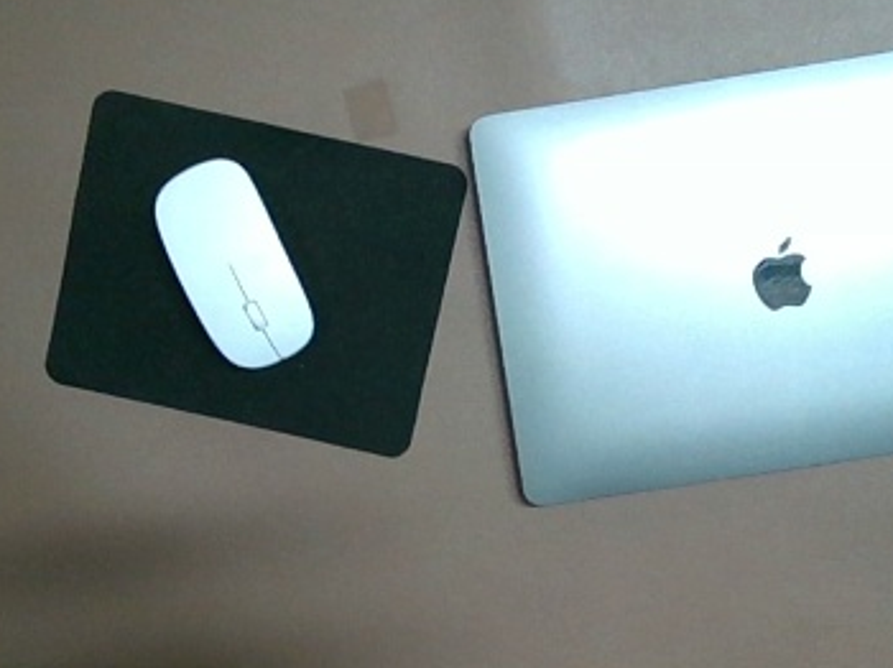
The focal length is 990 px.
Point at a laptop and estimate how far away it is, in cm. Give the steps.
Location: (794, 266)
Edges: (753, 75), (812, 465)
Size in pixels = √((812 - 753)² + (465 - 75)²) = 394 px
Real size ≈ 21.0 cm
Distance from the camera = focal length · real size / size in pixels = 990 · 21.0 / 394 = 52.8 cm
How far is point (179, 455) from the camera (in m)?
0.549
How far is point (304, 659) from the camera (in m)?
0.561
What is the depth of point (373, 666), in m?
0.561
